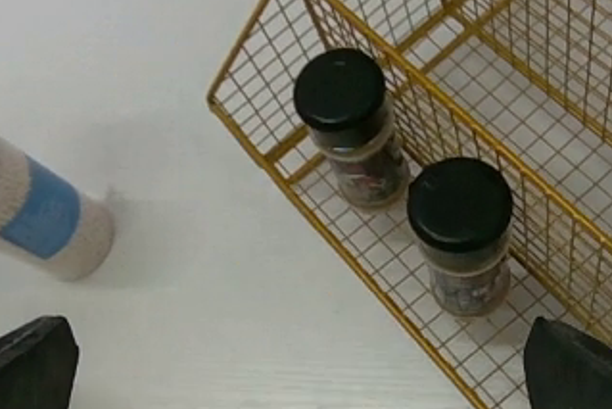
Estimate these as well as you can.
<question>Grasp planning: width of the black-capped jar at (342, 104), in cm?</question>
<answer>3.5 centimetres.</answer>
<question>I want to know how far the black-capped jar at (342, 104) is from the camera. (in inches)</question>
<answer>12.7 inches.</answer>
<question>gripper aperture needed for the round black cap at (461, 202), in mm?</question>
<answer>40 millimetres.</answer>
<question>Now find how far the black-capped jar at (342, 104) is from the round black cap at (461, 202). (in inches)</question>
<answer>2.7 inches.</answer>
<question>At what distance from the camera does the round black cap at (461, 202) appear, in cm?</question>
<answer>29.2 centimetres.</answer>
